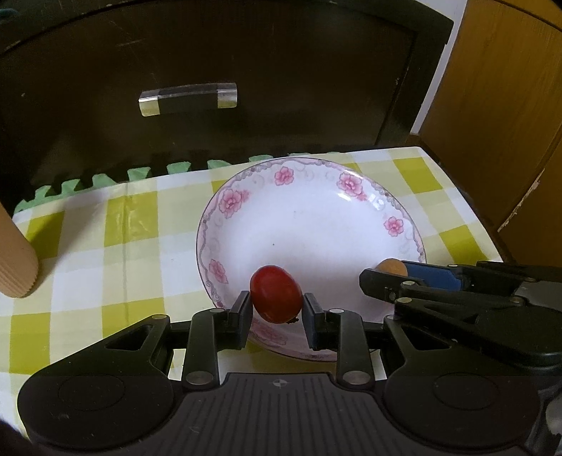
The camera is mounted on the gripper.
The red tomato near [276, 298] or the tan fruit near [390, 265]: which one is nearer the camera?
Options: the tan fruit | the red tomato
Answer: the red tomato
